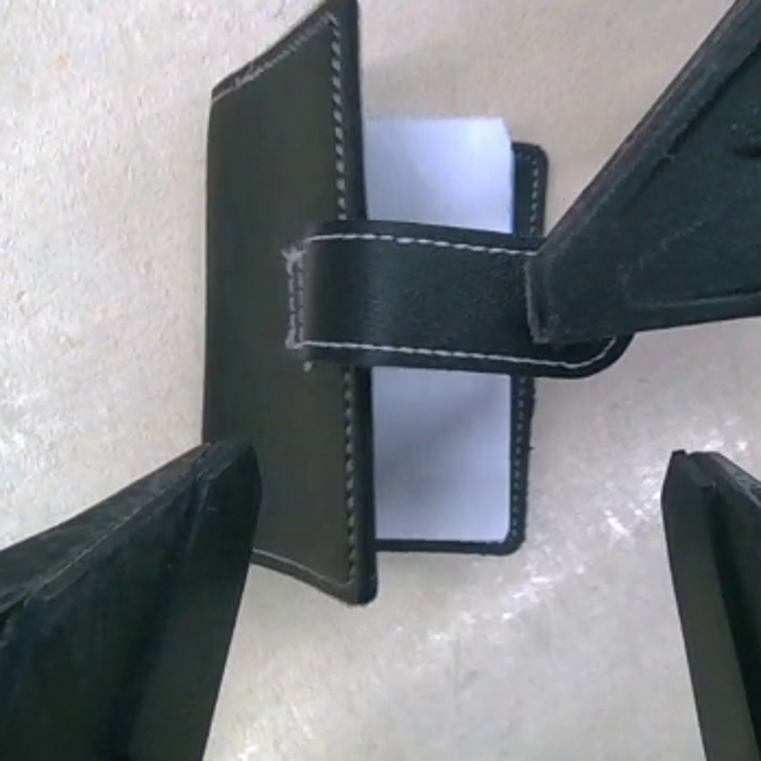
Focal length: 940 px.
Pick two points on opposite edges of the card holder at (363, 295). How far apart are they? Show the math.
True span ~ 12.5 cm
Edge pixels: (271, 49), (483, 551)
Span in pixels = sqrt((483 - 271)**2 + (551 - 49)**2) = 545 px
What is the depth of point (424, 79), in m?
0.240
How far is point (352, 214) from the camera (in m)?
0.157
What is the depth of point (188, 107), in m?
0.224
